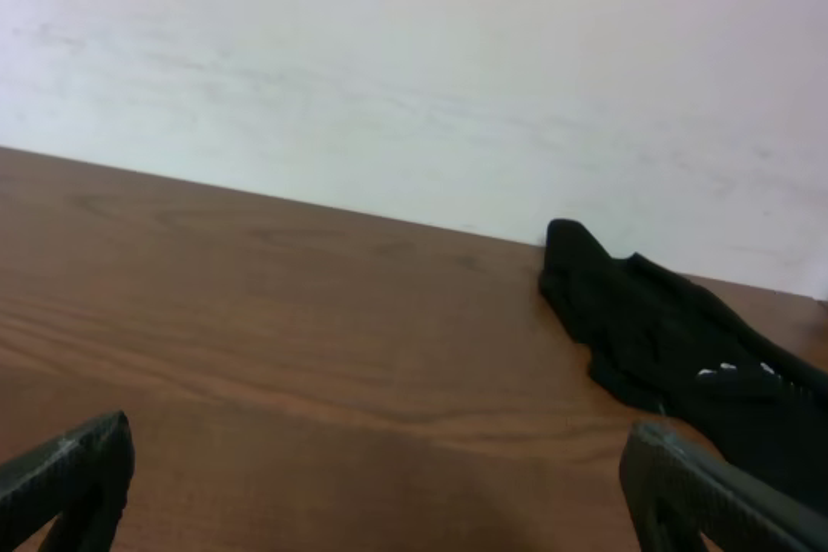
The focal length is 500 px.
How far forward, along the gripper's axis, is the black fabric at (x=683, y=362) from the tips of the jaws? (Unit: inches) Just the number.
11.3
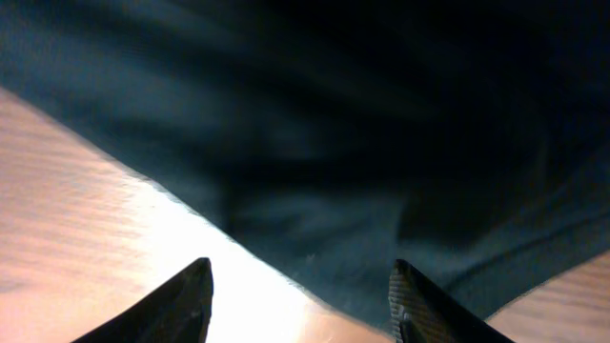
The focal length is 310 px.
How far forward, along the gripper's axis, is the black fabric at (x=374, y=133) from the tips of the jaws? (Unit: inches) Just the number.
1.3
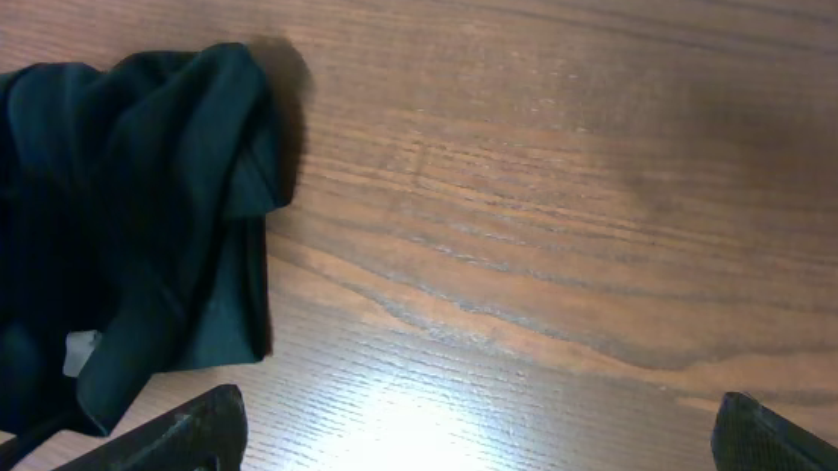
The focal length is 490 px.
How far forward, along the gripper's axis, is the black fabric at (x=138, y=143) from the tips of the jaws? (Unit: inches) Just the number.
8.6
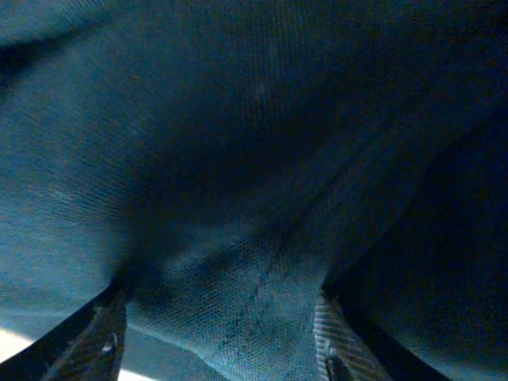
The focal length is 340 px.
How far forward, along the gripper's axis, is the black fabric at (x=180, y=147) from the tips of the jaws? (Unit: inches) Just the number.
0.6
